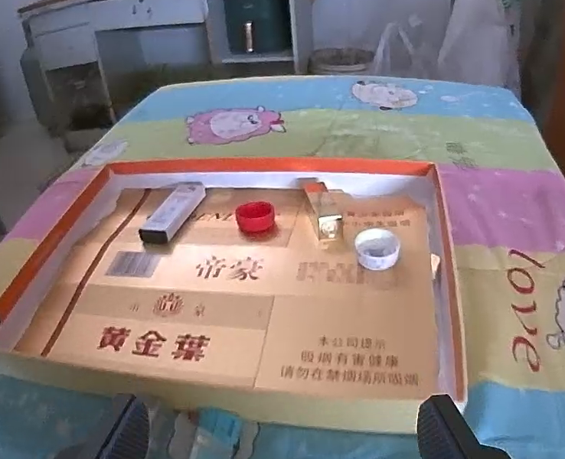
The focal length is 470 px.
<question>What's the distance from my viewpoint to pixel (354, 154) in mm?</question>
<answer>From the lens, pixel (354, 154) is about 464 mm away.</answer>
<question>What's the as-the-crow-flies distance from pixel (380, 429) to pixel (74, 430) in mm?</question>
<answer>Measured point to point, pixel (380, 429) and pixel (74, 430) are 173 mm apart.</answer>
<question>Need the farther of pixel (281, 59) and pixel (74, 430) from the camera.</question>
<answer>Of pixel (281, 59) and pixel (74, 430), the one farther from the camera is pixel (281, 59).</answer>
<question>Based on this photo, what's the distance between pixel (279, 138) and pixel (312, 292) in mm?</question>
<answer>The vector from pixel (279, 138) to pixel (312, 292) has a length of 252 mm.</answer>
